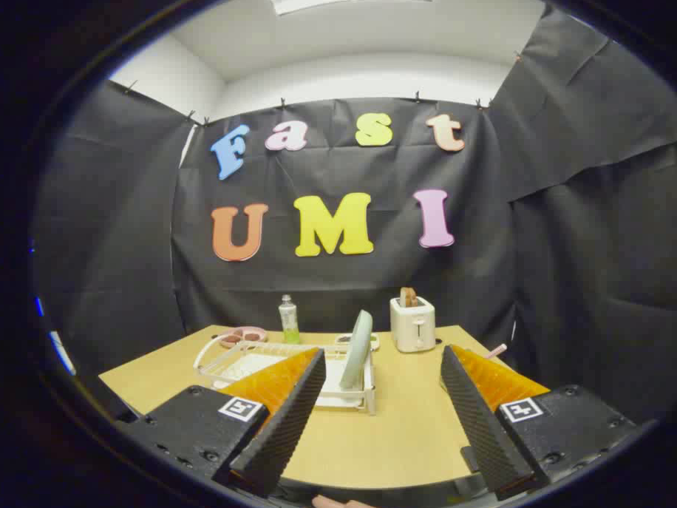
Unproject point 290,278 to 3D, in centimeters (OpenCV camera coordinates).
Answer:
(-22.1, 12.5, 107.4)

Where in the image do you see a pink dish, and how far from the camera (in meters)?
[243,336], 0.862 meters

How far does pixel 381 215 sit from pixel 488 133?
881 millimetres

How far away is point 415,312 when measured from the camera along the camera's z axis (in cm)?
67.5

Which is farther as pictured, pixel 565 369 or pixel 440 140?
pixel 440 140

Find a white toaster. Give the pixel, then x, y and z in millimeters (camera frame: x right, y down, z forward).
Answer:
(412, 324), at (219, 248, 673)

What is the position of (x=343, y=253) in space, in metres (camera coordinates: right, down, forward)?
(0.021, -0.004, 1.062)

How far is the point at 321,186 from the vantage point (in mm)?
1090

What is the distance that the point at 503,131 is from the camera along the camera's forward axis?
88.2 centimetres

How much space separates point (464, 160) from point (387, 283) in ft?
2.71

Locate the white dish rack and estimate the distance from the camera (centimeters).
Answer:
[256,362], 62.5 centimeters

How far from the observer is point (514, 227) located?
36.93 inches

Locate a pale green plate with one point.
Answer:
(357, 348)

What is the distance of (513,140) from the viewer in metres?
0.81

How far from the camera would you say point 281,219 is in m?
1.09

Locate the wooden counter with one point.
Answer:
[382, 436]

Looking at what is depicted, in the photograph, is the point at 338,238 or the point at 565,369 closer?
the point at 565,369

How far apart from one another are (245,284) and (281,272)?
0.657 ft

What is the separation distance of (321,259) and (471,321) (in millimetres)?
791

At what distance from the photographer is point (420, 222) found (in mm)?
1038

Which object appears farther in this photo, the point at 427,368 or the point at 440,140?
the point at 440,140

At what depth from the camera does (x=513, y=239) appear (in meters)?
0.95
